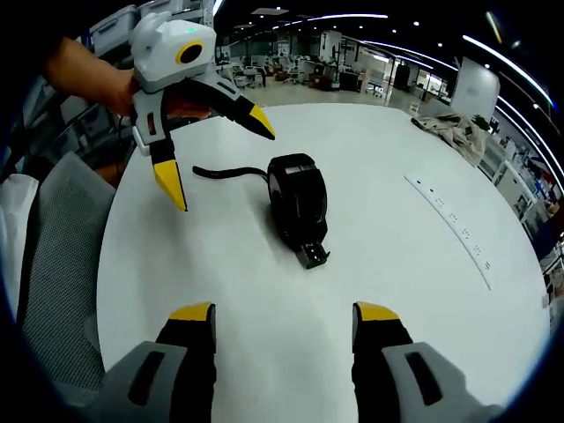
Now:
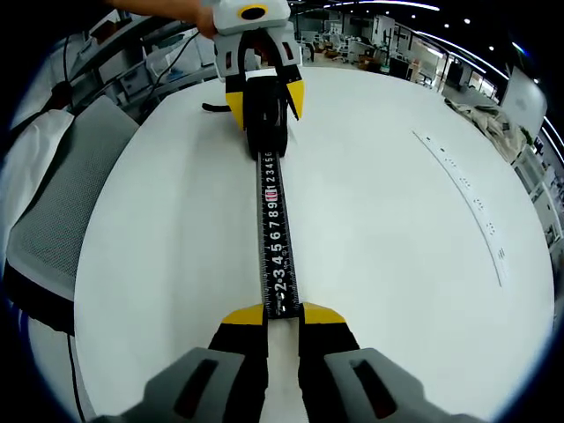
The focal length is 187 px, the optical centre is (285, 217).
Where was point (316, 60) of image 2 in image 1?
[268, 84]
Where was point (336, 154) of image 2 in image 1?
[358, 227]
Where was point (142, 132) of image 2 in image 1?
[120, 200]
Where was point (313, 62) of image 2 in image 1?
[265, 87]
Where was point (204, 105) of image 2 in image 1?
[194, 168]
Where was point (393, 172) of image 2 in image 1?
[403, 231]
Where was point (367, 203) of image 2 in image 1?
[394, 270]
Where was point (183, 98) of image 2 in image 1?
hidden
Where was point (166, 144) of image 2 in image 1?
[163, 226]
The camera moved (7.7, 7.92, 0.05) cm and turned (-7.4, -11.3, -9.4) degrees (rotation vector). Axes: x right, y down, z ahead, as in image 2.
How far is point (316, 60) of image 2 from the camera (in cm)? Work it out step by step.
Match in image 1: (268, 84)
Lens distortion: too large to triangulate
Depth ≈ 327.3 cm
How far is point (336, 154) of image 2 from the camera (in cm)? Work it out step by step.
Match in image 1: (358, 227)
Lens distortion: small
Corrected for the turn = (358, 227) rotated by (7.4, 11.3, 9.4) degrees = (403, 219)
Parallax in x = 403 − 336 = 67 px
Pixels from centre = 403 − 285 = 118 px
Depth = (focal length × move right − pixels from centre × move ahead) / parallax = (187 × 7.7 − 118 × 0.05) / 67 = (1439.9 − 5.9) / 67 = 1434 / 67 = 21.4 cm
